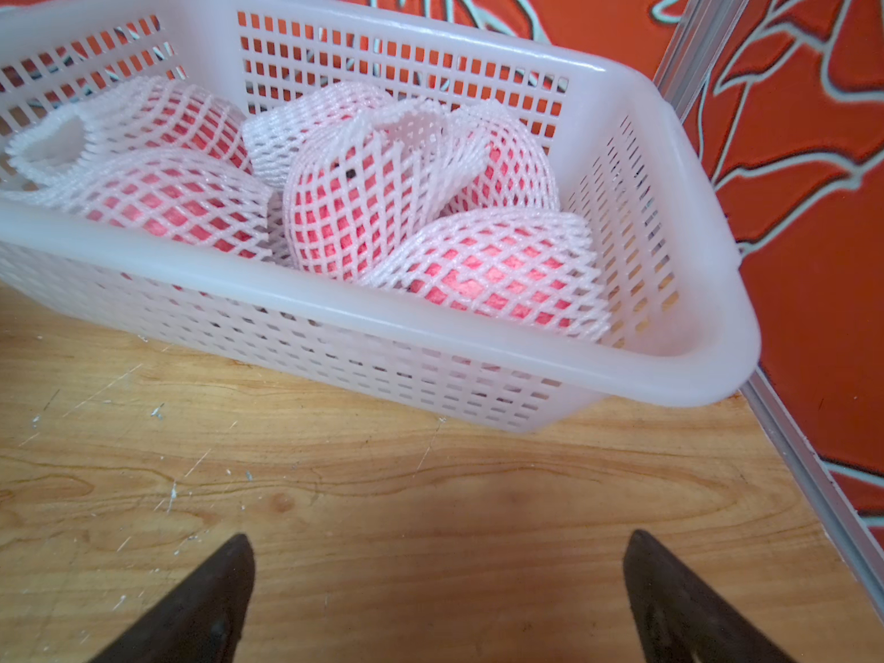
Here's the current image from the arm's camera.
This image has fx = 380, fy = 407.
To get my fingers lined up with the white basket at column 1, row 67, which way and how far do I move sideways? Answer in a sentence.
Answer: Relative to the jaws, the side-to-side position of the white basket at column 1, row 67 is 22.3 cm to the left.
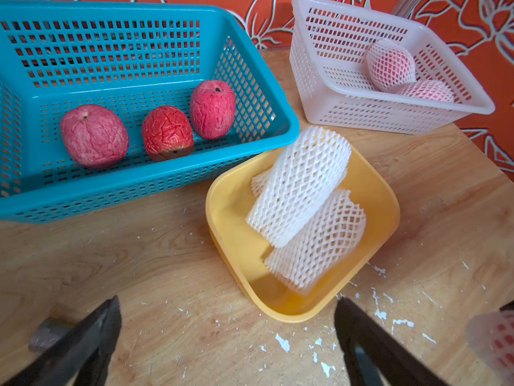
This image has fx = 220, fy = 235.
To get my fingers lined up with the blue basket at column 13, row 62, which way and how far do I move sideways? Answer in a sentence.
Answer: Relative to the jaws, the side-to-side position of the blue basket at column 13, row 62 is 27.9 cm to the left.
